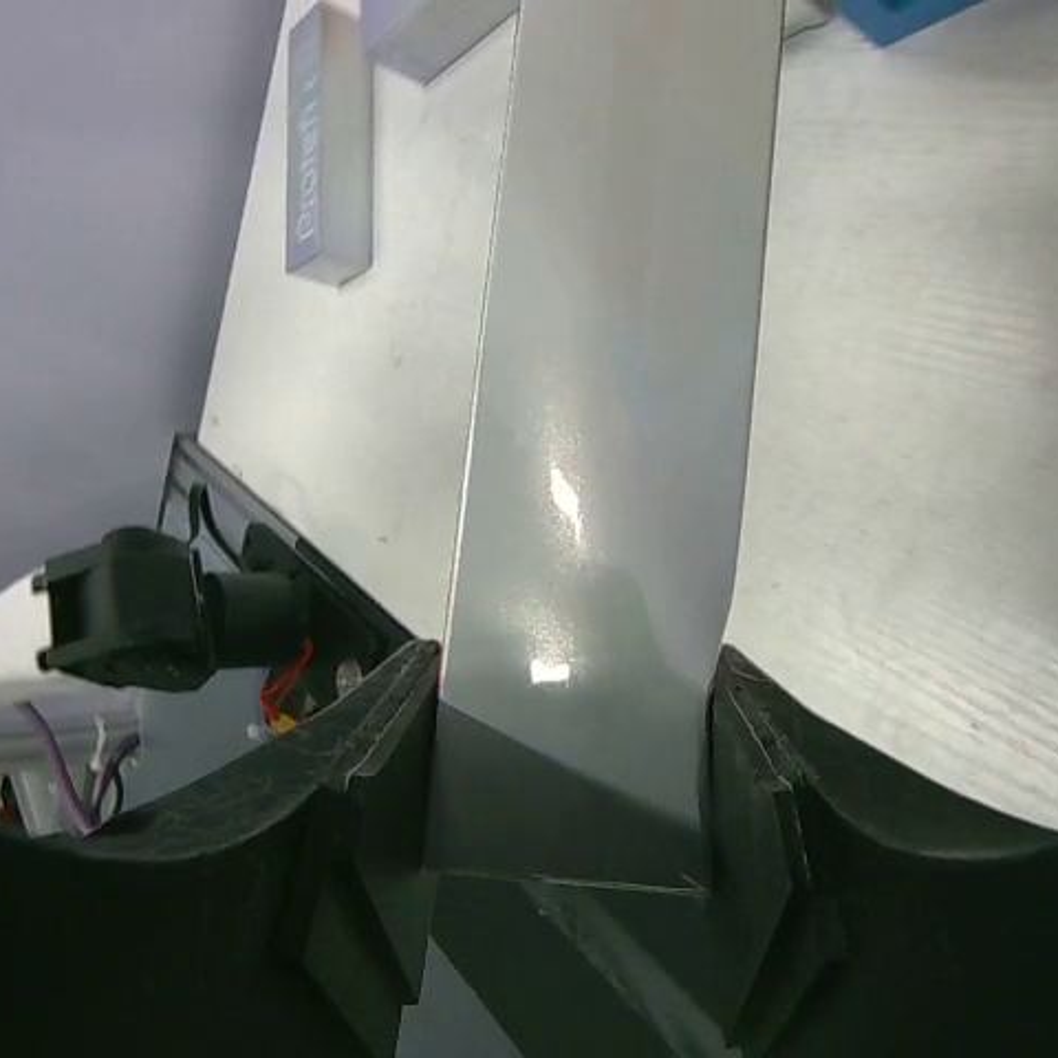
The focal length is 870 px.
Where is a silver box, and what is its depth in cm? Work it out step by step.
Position in the image: (329, 67)
Opposite edges: (289, 143), (371, 143)
Size in the image = 371 - 289 = 82 px
True size ≈ 5.2 cm
Distance = focal length · true size / size in the image = 870 · 5.2 / 82 = 55.2 cm
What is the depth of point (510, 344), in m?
0.124
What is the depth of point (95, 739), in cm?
79.1
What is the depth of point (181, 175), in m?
0.699
